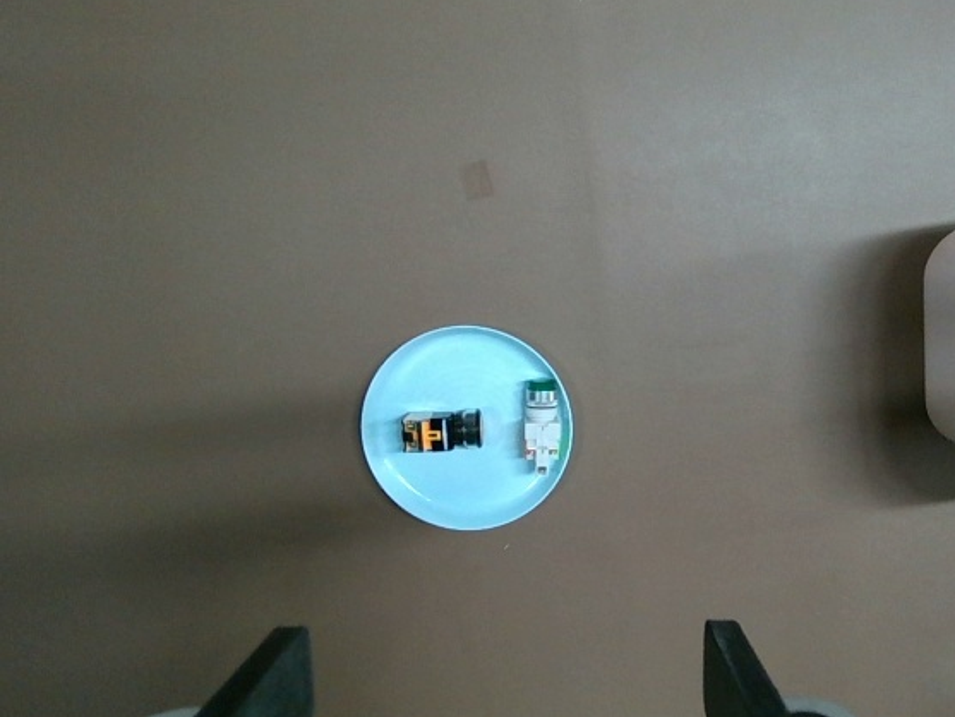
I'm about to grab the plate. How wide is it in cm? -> Approx. 18.8 centimeters
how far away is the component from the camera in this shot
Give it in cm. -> Approx. 56.9 centimeters
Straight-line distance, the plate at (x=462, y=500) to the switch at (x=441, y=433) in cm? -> Approx. 7.9 centimeters
